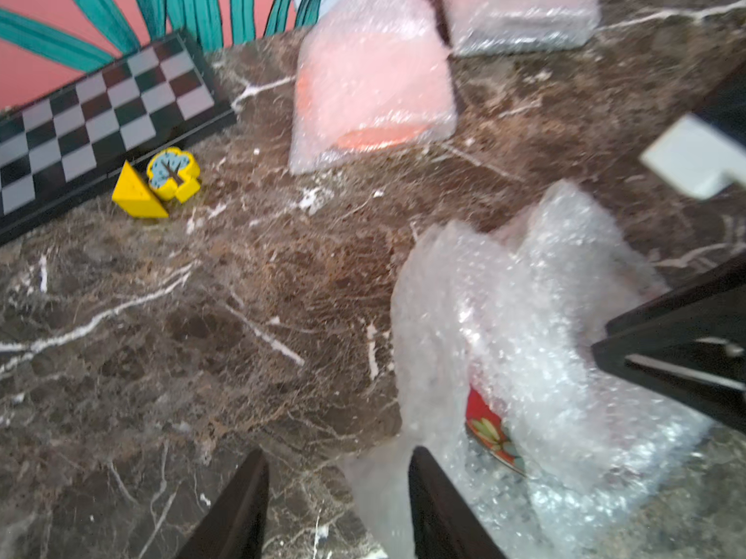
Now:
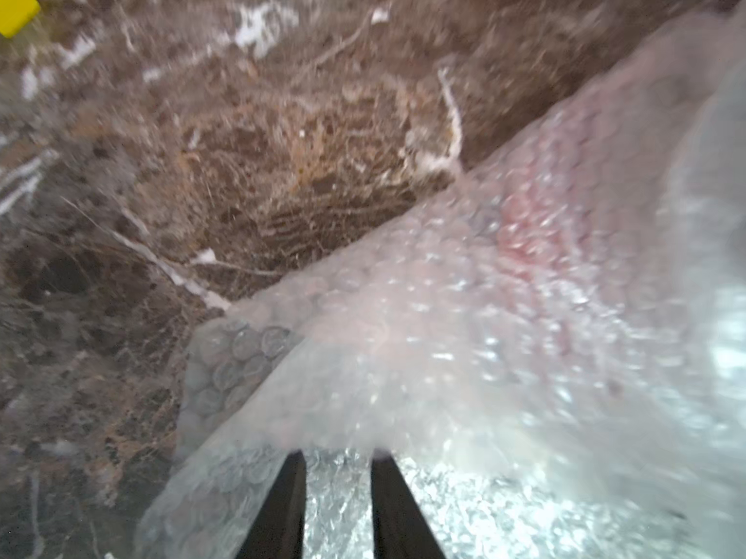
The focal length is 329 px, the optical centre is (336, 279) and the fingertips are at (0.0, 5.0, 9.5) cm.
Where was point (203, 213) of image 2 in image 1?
[274, 296]
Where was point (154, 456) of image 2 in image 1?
[234, 436]
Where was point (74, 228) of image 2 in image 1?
[204, 302]
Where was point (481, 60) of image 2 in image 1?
[435, 217]
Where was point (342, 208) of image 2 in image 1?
[353, 296]
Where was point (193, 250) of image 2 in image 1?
[268, 316]
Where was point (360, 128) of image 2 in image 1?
[365, 253]
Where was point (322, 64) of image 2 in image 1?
[345, 218]
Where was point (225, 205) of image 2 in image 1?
[287, 292]
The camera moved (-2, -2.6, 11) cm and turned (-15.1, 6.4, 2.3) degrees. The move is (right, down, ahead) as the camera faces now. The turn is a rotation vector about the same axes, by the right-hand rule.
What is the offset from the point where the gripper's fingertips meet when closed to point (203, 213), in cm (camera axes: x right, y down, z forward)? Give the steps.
In image 1: (274, 296)
Lens distortion: small
Without the rotation = (274, 296) rotated by (15.1, -6.4, -2.3) degrees = (232, 211)
Parallax in x = 232 - 203 = 29 px
Pixels from centre = 232 - 336 = -104 px
Depth = (focal length * move right - pixels from centre * move ahead) / parallax = (329 * (-2) - (-104) * 11) / 29 = (-658 - (-1144)) / 29 = 486 / 29 = 16.8 cm
Right of the camera: about -6.8 cm
Down from the camera: about -3.1 cm
Offset = (right, down, depth) - fingertips = (-6.8, -3.1, 16.8) - (0.0, 5.0, 9.5) = (-6.8, -8.1, 7.3) cm
Between the fingers? no
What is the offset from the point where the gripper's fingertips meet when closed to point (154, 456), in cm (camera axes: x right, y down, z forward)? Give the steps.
In image 1: (234, 436)
Lens distortion: small
Without the rotation = (234, 436) rotated by (15.1, -6.4, -2.3) degrees = (207, 348)
Parallax in y = 348 - 456 = -108 px
Pixels from centre = 348 - 279 = 69 px
Depth = (focal length * move down - pixels from centre * move ahead) / parallax = (329 * (-2.6) - 69 * 11) / (-108) = (-855.4 - 759) / (-108) = -1614.4 / (-108) = 14.9 cm
Right of the camera: about -8.3 cm
Down from the camera: about 7.5 cm
Offset = (right, down, depth) - fingertips = (-8.3, 7.5, 14.9) - (0.0, 5.0, 9.5) = (-8.3, 2.5, 5.4) cm
Between the fingers? no
